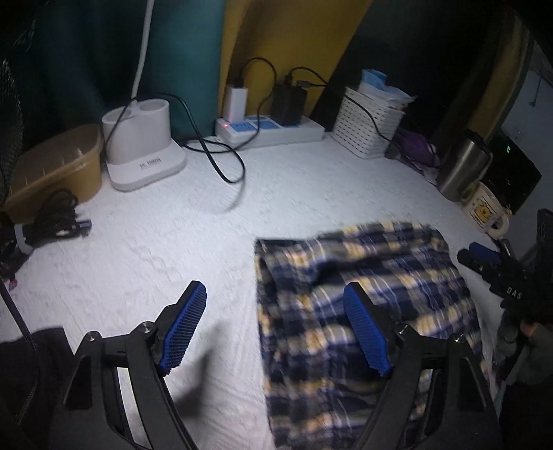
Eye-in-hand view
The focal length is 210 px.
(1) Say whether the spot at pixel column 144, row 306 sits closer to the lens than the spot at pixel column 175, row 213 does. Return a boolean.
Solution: True
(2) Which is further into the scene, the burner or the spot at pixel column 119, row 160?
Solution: Not in frame.
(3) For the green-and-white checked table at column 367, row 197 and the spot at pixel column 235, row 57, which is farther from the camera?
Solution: Not in frame.
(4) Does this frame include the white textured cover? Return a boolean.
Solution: True
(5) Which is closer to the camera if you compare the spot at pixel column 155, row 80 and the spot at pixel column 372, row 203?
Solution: The spot at pixel column 155, row 80.
